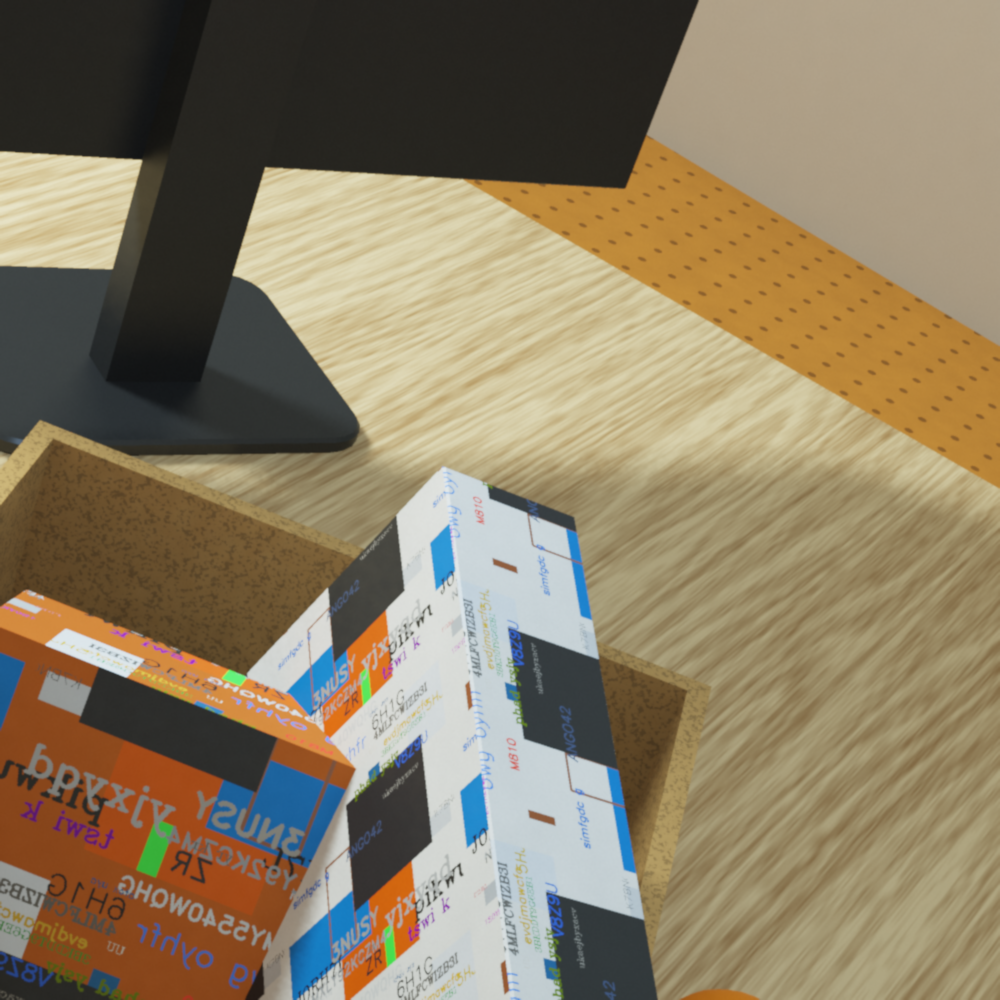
1. What's the distance between pixel [628, 746] and pixel [601, 86] in cm? No need to be exact. Say it as you would aloud.
Forty-six centimetres.
2. In terms of distance from the camera, does pixel [189, 749] exceed pixel [601, 86]? Reply YES or NO.
NO.
3. camera to pixel [979, 730] distance pls
(in cm) No need to be exact. Say it as you would aloud.
One hundred twenty-seven centimetres.
4. What's the depth of pixel [222, 950] in this frame in cm? No need to be exact. Say it as you would aloud.
Eighty-two centimetres.
5. Which is nearest the camera out of pixel [191, 830] and pixel [635, 691]?
Pixel [191, 830].
6. Need depth of pixel [628, 746] from the camera. (in cm) No need to be exact. Say it as you would aloud.
One hundred one centimetres.
